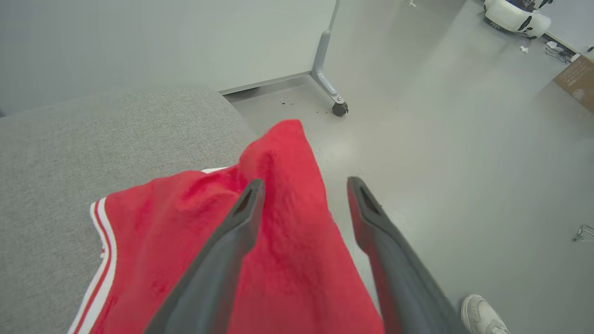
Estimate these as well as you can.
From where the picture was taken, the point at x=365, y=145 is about eight hundred sixteen millimetres away.
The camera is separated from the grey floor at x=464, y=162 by eight hundred sixty-six millimetres.
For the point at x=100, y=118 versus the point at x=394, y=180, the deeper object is the point at x=394, y=180.
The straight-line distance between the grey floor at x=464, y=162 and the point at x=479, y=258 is three hundred seventy millimetres.
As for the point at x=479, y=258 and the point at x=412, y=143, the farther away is the point at x=412, y=143.
